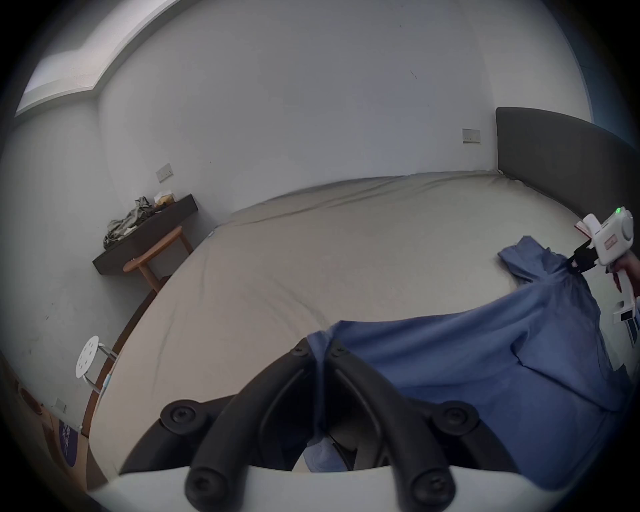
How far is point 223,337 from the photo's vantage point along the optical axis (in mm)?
352

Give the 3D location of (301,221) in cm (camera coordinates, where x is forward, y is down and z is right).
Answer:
(75.9, -14.2, -7.6)

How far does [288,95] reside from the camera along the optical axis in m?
0.81

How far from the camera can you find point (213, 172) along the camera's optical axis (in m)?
1.06

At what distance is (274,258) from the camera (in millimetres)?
569

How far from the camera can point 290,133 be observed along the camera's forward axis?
0.94 m

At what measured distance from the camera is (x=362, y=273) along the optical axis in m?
0.43

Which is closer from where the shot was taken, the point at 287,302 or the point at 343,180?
the point at 287,302

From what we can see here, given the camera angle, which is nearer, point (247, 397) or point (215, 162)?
point (247, 397)

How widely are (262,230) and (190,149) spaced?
2.940 ft

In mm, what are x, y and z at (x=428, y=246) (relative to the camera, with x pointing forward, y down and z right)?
(447, -27, 284)

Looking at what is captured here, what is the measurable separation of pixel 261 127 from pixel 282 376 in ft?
4.00

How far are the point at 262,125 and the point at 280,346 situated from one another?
1.14 m

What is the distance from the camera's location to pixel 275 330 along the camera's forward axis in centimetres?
34.7

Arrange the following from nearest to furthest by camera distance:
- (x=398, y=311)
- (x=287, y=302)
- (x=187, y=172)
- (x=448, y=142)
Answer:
(x=398, y=311)
(x=287, y=302)
(x=448, y=142)
(x=187, y=172)

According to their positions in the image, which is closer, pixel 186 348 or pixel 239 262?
pixel 186 348

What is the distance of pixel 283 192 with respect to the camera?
3.748 feet

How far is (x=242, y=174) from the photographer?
42.31 inches

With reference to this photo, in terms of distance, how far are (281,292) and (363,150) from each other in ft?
3.15

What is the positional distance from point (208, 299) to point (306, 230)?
40.6 cm

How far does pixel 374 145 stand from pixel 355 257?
84.4 cm

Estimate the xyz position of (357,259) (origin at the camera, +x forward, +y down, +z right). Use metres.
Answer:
(0.473, 0.007, 0.095)

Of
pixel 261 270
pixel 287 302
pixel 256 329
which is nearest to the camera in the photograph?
pixel 256 329
